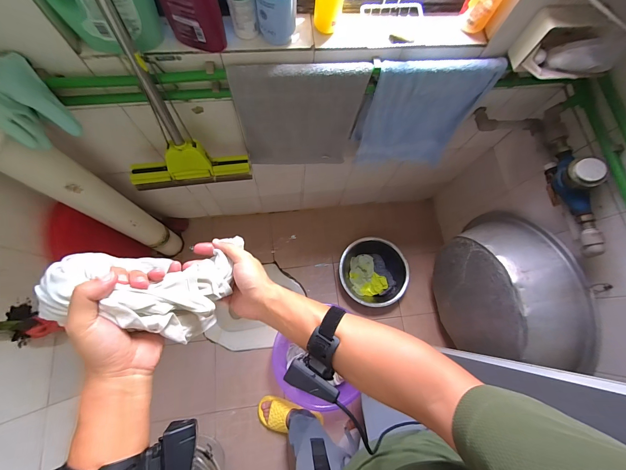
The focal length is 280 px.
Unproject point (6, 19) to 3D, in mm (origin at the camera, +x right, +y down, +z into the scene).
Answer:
(-521, -368, 477)

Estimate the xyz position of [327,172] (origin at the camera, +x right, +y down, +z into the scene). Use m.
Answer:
(0.058, -0.258, 1.147)

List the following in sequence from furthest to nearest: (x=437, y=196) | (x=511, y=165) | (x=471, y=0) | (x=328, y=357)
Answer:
1. (x=437, y=196)
2. (x=511, y=165)
3. (x=471, y=0)
4. (x=328, y=357)

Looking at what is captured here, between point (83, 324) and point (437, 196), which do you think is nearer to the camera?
point (83, 324)

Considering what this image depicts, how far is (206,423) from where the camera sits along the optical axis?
3.995ft

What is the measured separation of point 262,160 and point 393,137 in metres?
0.431

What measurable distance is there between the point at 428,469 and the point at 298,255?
3.861ft

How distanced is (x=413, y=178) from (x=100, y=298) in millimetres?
1323

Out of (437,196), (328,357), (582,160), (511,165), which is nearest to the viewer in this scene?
(328,357)

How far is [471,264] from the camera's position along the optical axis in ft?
3.322

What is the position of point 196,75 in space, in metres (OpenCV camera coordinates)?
(-0.256, -0.350, 0.615)

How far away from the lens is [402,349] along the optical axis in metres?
0.315

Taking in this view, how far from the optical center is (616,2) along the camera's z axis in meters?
0.577

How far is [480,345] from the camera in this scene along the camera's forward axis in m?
1.022

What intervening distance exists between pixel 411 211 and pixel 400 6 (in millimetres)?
1058

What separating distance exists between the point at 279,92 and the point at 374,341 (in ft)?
1.901

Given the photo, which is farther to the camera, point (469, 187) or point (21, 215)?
point (469, 187)

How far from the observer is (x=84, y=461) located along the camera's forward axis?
24.1cm

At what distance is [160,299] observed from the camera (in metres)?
0.308

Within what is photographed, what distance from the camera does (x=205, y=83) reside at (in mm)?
636

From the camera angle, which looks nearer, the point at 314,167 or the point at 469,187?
the point at 314,167

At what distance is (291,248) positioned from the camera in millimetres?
1457

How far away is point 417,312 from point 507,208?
2.054ft
